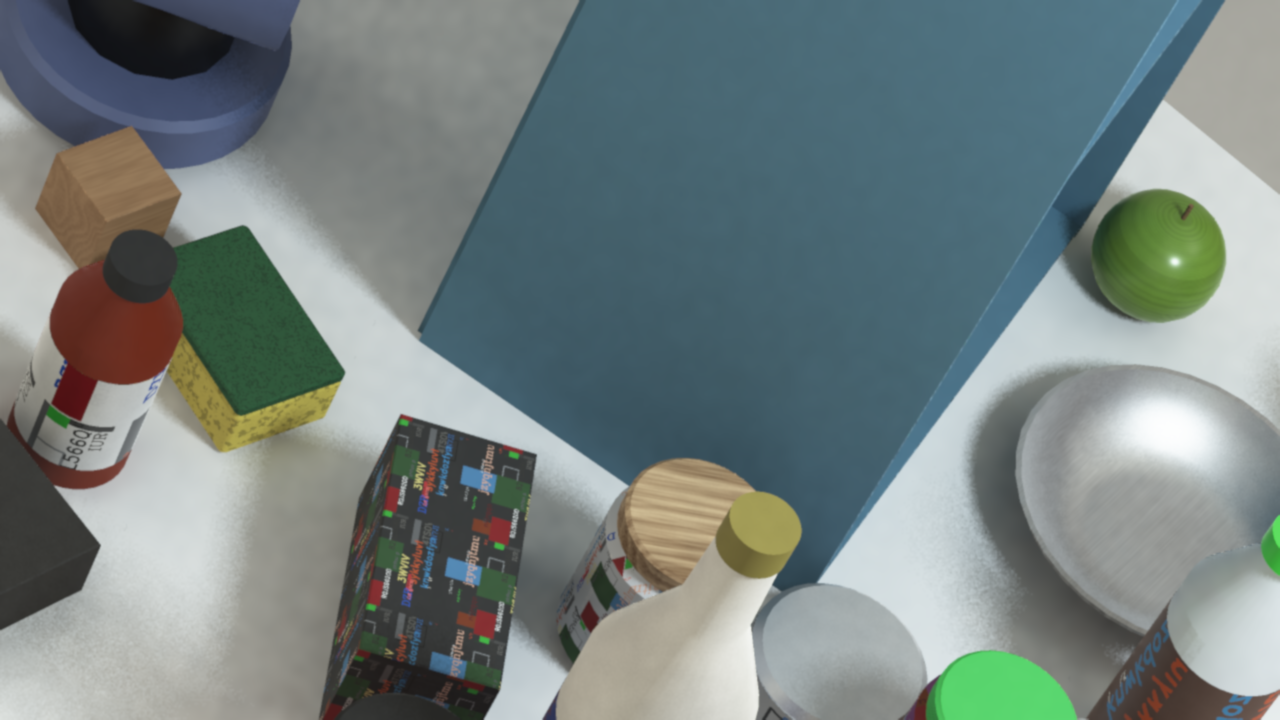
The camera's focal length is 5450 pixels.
<question>Tell me the distance from the camera to the bowl located at x=1143, y=483. Use feet. Round it. Digits only.</question>
<answer>9</answer>
<question>how far away is pixel x=90, y=193 from the camera in this shot
Use feet. Round it. Digits only.</question>
<answer>8</answer>
<question>From where this photo was taken, how far away is the box located at x=432, y=571 (feet)? Round it. Digits only.</question>
<answer>8</answer>
<question>If I'm looking through this camera, how far away is the bottle located at x=100, y=363 (feet)? Round it. Digits only.</question>
<answer>8</answer>
<question>How far does the camera sit from the block located at x=105, y=195 (feet)? Round it. Digits only.</question>
<answer>8</answer>
<question>Camera distance of pixel x=36, y=559 (feet)? Round it. Digits only.</question>
<answer>8</answer>
<question>Am I right that pixel x=739, y=510 is closer to the camera than pixel x=1276, y=155, or not? Return a boolean.</question>
<answer>true</answer>
<question>Range to pixel x=423, y=380 (feet)? Round it. Digits only.</question>
<answer>8</answer>
